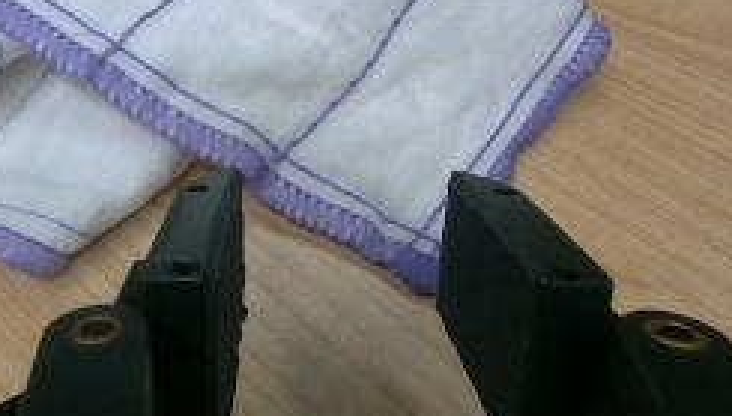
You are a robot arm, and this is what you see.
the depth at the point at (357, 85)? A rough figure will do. approximately 6 inches
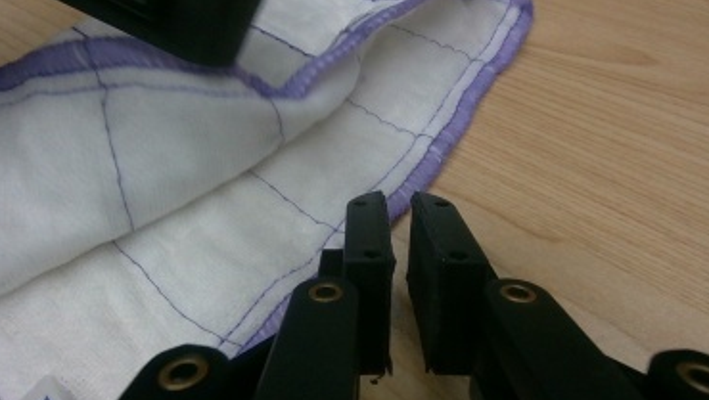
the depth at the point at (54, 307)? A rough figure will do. approximately 5 inches
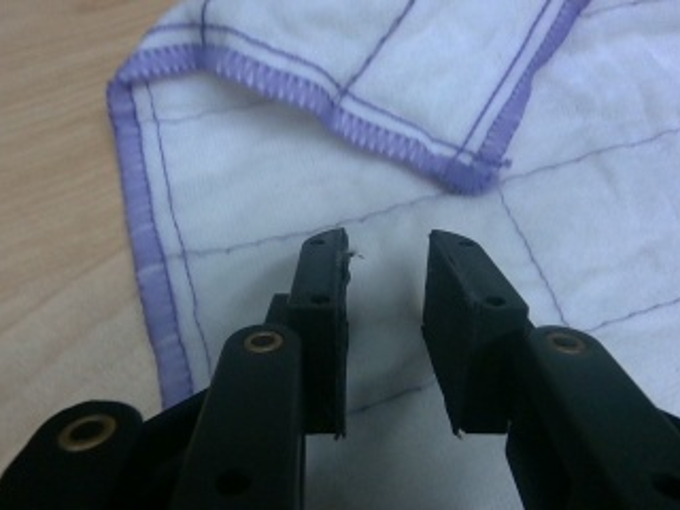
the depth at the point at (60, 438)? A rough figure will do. approximately 2 inches
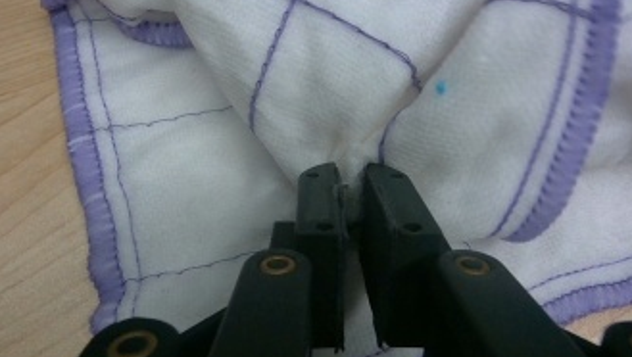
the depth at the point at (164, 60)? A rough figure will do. approximately 5 inches
